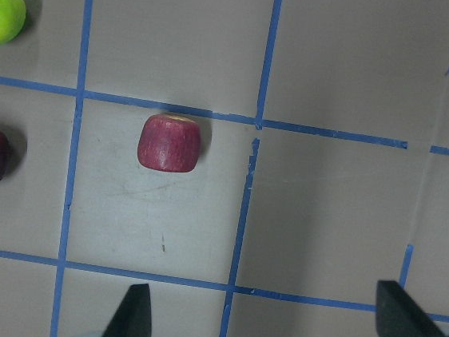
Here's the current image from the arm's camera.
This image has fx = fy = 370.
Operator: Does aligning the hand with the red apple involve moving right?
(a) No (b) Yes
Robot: a
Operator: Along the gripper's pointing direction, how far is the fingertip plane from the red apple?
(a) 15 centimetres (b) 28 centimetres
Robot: b
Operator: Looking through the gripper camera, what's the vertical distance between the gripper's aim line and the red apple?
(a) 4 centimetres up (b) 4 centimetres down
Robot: a
